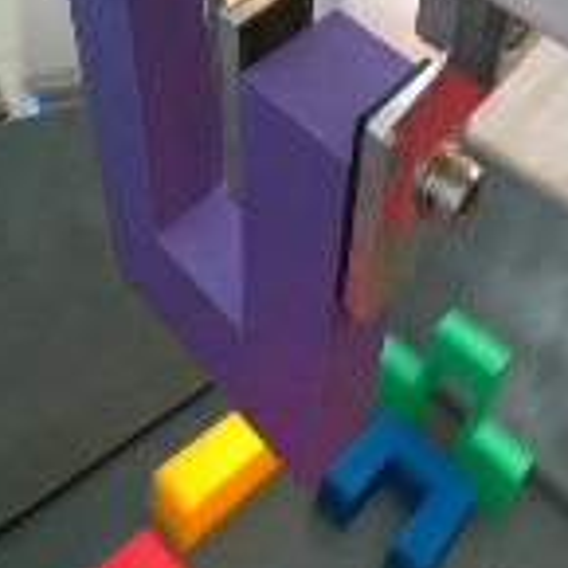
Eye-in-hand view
Camera distance of point (166, 17), in cm? 16.2 centimeters
Tell me the distance from the viewpoint to point (479, 389). Report lengths in cm. 52.7 centimeters
Would you say point (260, 354) or point (409, 72) is farther from the camera? point (260, 354)
For point (409, 417) and point (64, 358), how much farther from the camera is the first, in cm? 11.7 centimeters
Range to point (413, 127), in cm? 11.2 centimeters
